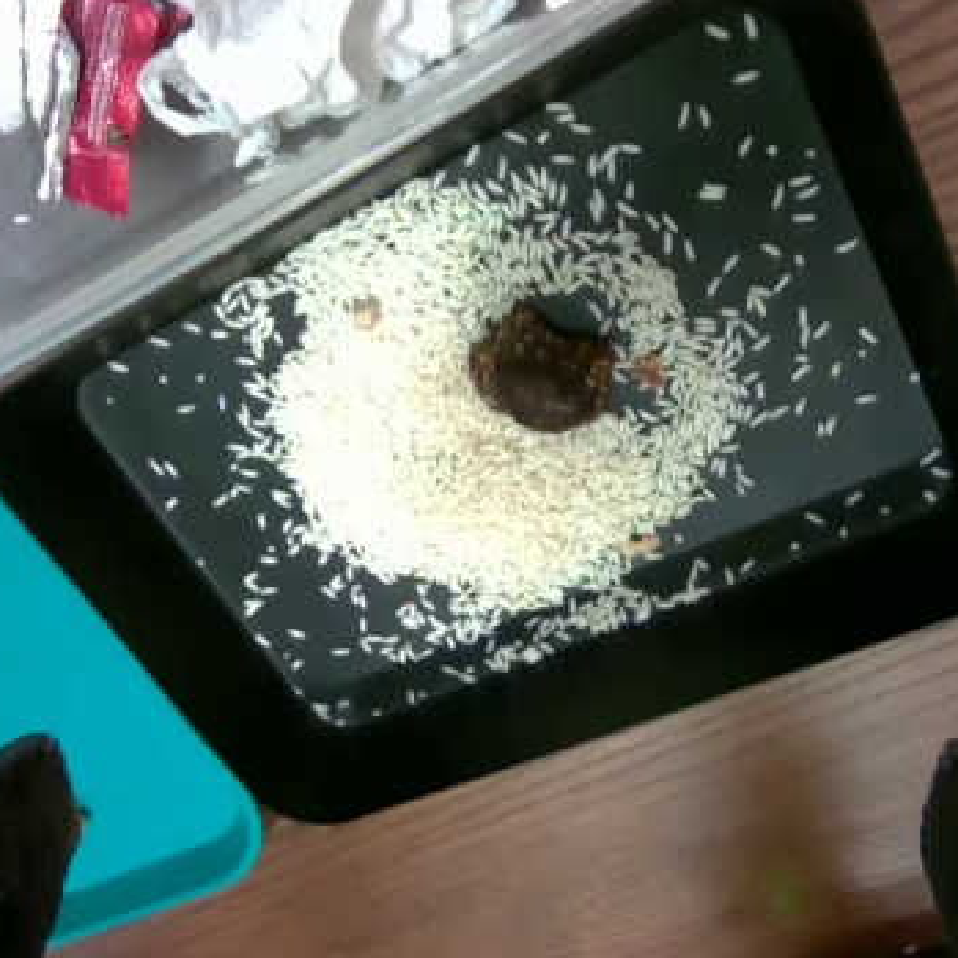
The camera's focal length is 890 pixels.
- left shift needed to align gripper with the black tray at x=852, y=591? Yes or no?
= No
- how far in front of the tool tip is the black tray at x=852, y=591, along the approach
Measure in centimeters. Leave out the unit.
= 17.1
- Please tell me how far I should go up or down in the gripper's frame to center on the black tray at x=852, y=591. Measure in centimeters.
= down: 8.6
